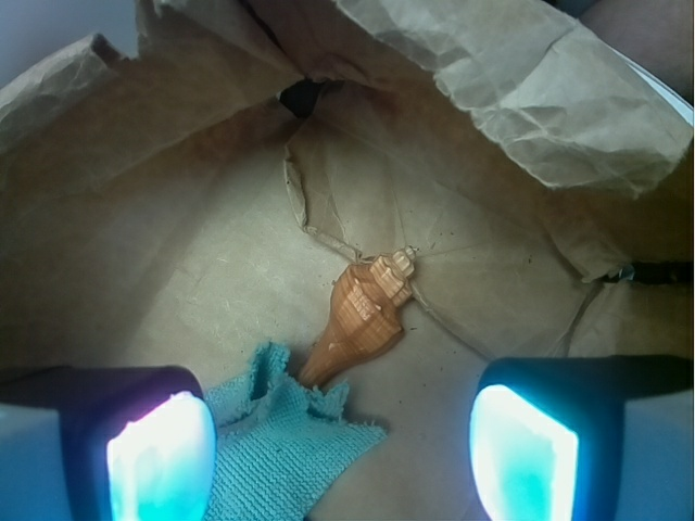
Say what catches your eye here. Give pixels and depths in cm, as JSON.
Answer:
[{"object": "teal terry cloth", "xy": [277, 446], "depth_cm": 13.9}, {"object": "small glossy orange-brown conch-shaped shell", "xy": [367, 316], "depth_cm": 13.1}, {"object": "brown paper bag", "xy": [197, 227], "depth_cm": 16.0}]

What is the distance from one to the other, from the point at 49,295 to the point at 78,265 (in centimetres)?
1.6

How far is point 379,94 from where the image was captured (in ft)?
0.489

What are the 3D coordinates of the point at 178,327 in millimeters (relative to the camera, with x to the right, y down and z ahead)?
(-68, 27, 158)

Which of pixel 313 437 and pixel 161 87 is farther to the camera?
pixel 313 437

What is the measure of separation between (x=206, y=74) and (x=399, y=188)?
0.093 m

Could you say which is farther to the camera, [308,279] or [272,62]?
[308,279]

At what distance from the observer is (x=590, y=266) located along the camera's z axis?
0.134 m

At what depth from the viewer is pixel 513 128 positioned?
7.0 cm

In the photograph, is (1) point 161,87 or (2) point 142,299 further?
(2) point 142,299

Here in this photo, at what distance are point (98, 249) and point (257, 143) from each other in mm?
81

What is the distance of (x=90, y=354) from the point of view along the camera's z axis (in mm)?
151

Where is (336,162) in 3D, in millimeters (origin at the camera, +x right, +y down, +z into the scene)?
(3, -46, 160)

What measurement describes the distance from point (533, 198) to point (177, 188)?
15.2 centimetres

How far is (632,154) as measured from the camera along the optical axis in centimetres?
6.3

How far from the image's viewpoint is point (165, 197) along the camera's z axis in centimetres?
15.1

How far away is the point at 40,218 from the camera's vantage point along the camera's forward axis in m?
0.118

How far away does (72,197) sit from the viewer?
12.2 cm
